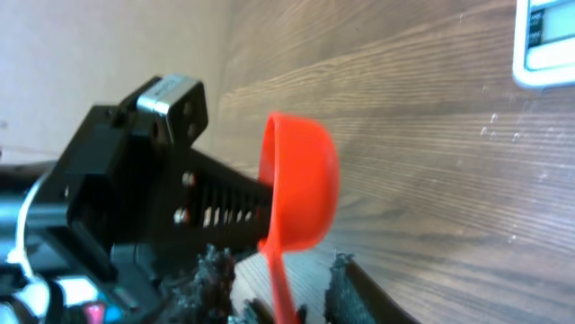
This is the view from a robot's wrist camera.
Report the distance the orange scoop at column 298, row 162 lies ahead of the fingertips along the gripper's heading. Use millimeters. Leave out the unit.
35
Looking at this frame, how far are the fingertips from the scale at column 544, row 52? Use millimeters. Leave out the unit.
191
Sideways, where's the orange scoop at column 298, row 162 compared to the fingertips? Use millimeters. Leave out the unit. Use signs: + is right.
5
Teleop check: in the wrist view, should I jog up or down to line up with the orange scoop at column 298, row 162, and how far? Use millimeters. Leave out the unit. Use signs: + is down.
-21
